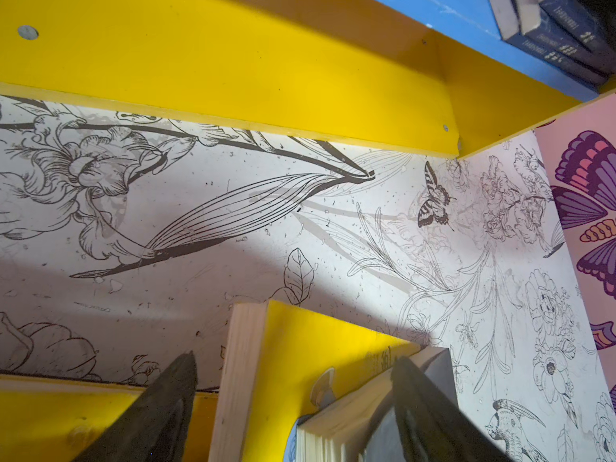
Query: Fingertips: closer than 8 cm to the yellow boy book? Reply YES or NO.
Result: YES.
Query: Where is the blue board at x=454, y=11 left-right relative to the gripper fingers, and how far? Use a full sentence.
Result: Taken left-right from the claw, the blue board is located 9.5 cm to the right.
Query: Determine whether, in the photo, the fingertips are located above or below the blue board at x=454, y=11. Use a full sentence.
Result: In the photo, the fingertips are below the blue board at x=454, y=11.
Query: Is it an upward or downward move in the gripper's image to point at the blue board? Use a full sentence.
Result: Aiming the end effector at the blue board requires, in the camera image, a move up.
